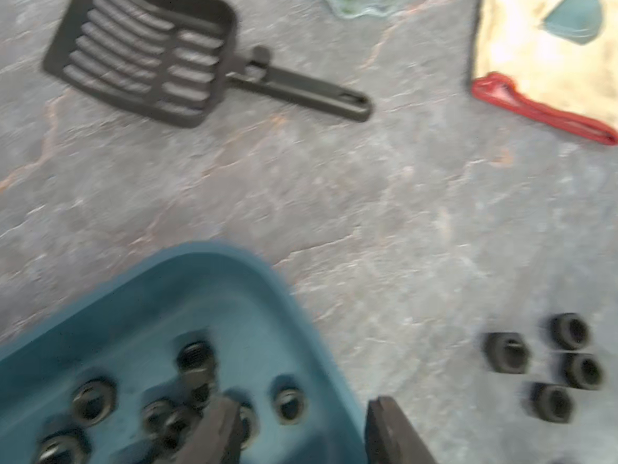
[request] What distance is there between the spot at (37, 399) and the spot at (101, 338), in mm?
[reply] 49 millimetres
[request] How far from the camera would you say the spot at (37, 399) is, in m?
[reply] 0.201 metres
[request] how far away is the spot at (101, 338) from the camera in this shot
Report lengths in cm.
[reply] 20.2 centimetres
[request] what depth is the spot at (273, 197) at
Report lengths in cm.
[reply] 25.6 centimetres
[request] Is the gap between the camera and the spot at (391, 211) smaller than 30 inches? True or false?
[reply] true
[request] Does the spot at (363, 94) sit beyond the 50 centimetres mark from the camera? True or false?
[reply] false
